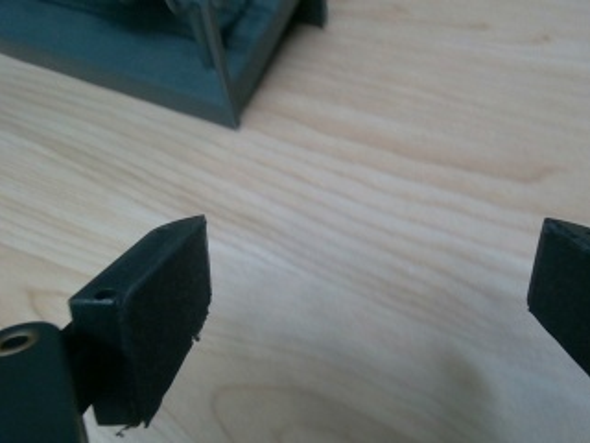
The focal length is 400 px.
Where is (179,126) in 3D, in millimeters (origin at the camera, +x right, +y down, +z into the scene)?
(-52, -43, 187)

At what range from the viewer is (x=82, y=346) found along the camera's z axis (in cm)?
6.4

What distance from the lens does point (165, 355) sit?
7.4cm

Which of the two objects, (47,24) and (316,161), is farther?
(47,24)

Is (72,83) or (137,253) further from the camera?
(72,83)

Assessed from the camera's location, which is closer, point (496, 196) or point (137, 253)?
point (137, 253)

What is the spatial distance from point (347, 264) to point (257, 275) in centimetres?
3.1

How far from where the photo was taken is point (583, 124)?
16.4cm

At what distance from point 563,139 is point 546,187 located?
3.0cm

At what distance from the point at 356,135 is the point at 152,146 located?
0.295 ft

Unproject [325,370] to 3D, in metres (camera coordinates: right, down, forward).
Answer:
(0.009, 0.044, 0.118)

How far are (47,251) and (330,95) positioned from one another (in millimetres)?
134

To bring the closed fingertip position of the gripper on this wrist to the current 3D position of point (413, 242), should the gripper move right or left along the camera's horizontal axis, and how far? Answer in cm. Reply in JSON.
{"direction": "right", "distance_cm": 2.4}

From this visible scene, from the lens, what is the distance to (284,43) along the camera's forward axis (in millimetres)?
219

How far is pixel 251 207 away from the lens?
0.511 feet

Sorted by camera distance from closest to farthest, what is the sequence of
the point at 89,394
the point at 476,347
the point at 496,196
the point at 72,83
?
the point at 89,394 → the point at 476,347 → the point at 496,196 → the point at 72,83

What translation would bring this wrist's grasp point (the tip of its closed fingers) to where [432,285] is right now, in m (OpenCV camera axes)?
(0.027, 0.013, 0.018)

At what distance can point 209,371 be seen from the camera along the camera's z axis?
0.122 meters

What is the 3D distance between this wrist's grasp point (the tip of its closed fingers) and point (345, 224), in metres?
0.036

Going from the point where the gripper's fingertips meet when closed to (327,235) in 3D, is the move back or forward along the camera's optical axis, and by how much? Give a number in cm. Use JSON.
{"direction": "forward", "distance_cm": 3.4}

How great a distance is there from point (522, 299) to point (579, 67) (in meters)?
0.138

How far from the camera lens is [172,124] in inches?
7.41

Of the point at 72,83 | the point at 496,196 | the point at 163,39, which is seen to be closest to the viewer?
the point at 496,196

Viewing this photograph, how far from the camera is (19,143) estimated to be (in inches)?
7.54

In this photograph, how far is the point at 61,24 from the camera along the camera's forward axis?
21.4 cm

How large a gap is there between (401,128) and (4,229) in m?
0.164

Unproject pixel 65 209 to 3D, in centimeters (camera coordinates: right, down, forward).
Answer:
(-9.0, -0.5, 16.5)
